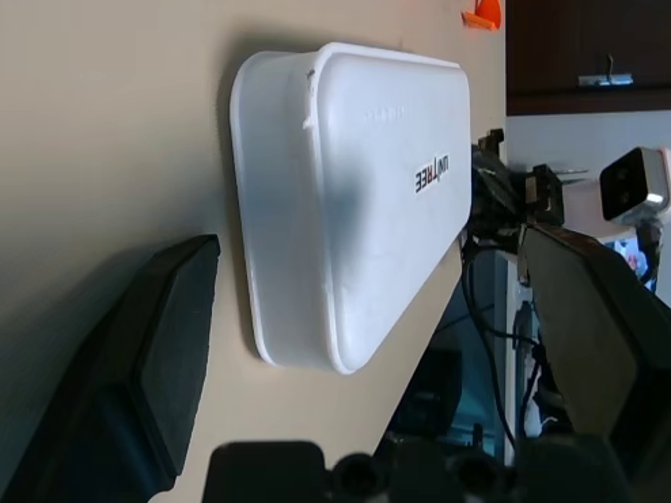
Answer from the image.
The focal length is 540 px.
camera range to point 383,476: 61 mm
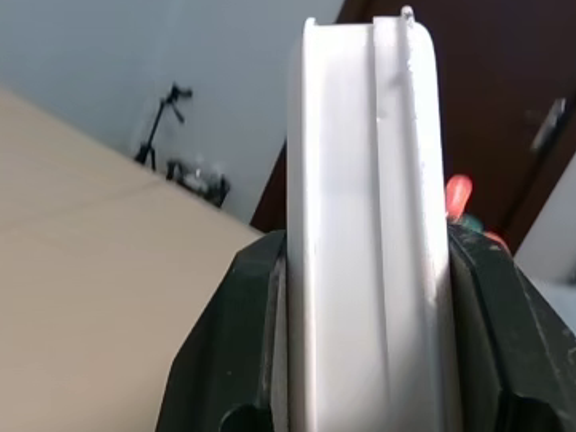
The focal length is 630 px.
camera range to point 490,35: 2279 mm
